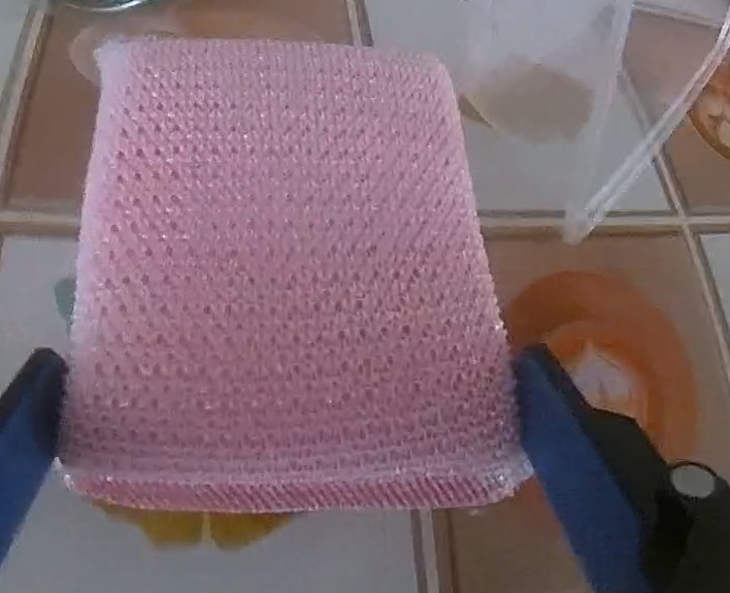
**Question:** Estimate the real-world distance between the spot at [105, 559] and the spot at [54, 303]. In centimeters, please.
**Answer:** It comes to 5.7 centimeters.

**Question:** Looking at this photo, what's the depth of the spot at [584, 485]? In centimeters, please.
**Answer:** I'd say 8.7 centimeters.

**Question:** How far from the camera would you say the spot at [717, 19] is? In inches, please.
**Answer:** It's about 9.4 inches away.

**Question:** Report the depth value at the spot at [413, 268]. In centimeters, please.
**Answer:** 11.7 centimeters, roughly.

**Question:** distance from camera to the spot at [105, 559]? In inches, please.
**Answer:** The spot at [105, 559] sits about 4.4 inches away.

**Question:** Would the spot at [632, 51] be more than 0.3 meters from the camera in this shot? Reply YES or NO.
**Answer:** NO

